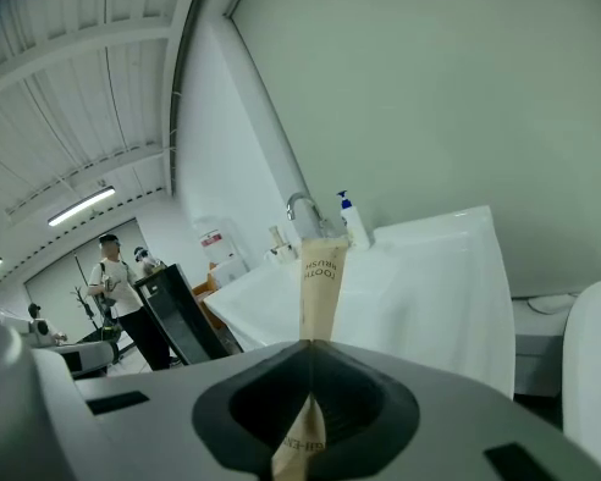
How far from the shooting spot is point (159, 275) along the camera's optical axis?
1.271 meters

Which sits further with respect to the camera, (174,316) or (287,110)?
(174,316)

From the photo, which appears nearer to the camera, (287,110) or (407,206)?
(407,206)

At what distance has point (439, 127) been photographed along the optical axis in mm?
440

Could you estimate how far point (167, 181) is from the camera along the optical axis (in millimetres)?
3247

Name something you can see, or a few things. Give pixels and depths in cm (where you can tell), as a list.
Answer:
- packet [323,283]
- white sink counter [441,265]: 30.4 cm

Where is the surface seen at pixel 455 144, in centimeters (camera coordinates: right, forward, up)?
(47.0, 42.6, 30.6)

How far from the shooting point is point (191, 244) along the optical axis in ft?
12.806

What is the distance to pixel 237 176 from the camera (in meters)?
1.175

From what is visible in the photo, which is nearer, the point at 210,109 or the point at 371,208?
the point at 371,208

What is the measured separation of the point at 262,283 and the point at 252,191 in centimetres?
59.0

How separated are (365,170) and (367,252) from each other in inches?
14.05

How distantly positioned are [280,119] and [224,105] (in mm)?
399

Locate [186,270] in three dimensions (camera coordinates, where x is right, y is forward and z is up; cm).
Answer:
(-255.8, 379.5, -64.4)

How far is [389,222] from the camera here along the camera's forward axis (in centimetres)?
70.8

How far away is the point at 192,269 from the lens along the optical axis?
151.99 inches

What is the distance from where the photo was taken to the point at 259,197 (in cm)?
106.4

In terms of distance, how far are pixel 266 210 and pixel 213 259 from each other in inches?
38.27
